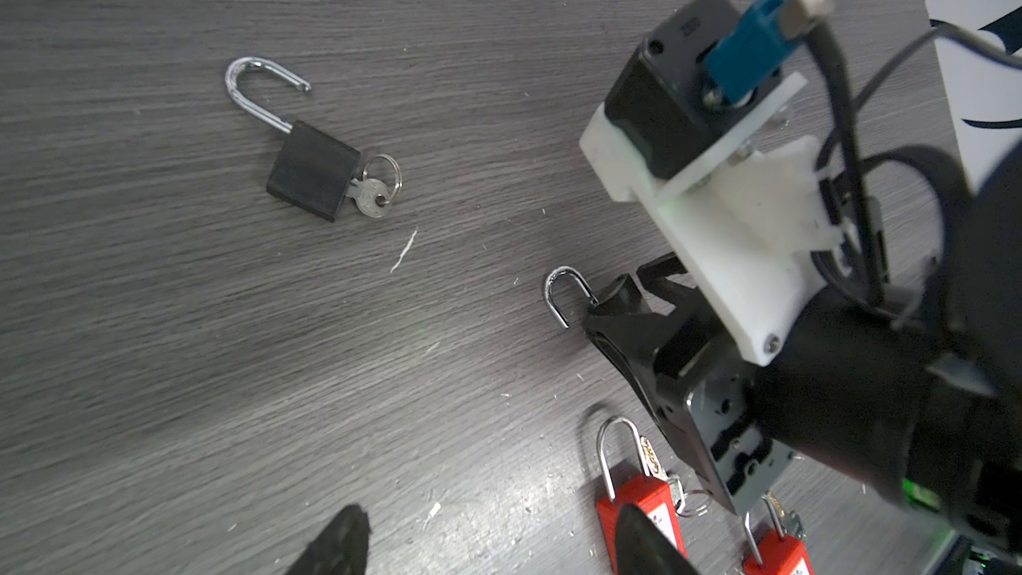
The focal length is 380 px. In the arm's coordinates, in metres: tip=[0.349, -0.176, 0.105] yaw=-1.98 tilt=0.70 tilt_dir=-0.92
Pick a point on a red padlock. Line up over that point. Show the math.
Red padlock: pixel (779, 572)
Where the gripper would land: (407, 451)
Gap right in the picture ≈ 0.239 m
Gap up in the picture ≈ -0.088 m
Picture right, in the arm's axes = (cos(yaw), sin(yaw)) = (cos(-1.98), sin(-1.98)) = (-0.398, -0.917)
Picture up, in the arm's axes = (-sin(yaw), cos(yaw)) = (0.917, -0.398)
Move = gap right * picture right + gap up * picture up = 0.239 * (-0.398, -0.917) + (-0.088) * (0.917, -0.398) = (-0.176, -0.184) m
Goal = tip + move = (0.349, -0.176) + (-0.176, -0.184) = (0.173, -0.360) m
Distance to move = sqrt((-0.176)^2 + (-0.184)^2) = 0.255 m
Lined up before moving (within 0.02 m)? 0.255 >= 0.02, so no
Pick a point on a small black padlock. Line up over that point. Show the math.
Small black padlock: pixel (318, 161)
Where the gripper would land: (407, 451)
Gap right in the picture ≈ -0.044 m
Gap up in the picture ≈ 0.117 m
Picture right, in the arm's axes = (cos(yaw), sin(yaw)) = (cos(-1.98), sin(-1.98)) = (-0.398, -0.917)
Picture up, in the arm's axes = (-sin(yaw), cos(yaw)) = (0.917, -0.398)
Move = gap right * picture right + gap up * picture up = -0.044 * (-0.398, -0.917) + 0.117 * (0.917, -0.398) = (0.125, -0.006) m
Goal = tip + move = (0.349, -0.176) + (0.125, -0.006) = (0.474, -0.182) m
Distance to move = sqrt(0.125^2 + (-0.006)^2) = 0.125 m
Lined up before moving (within 0.02 m)? 0.125 >= 0.02, so no
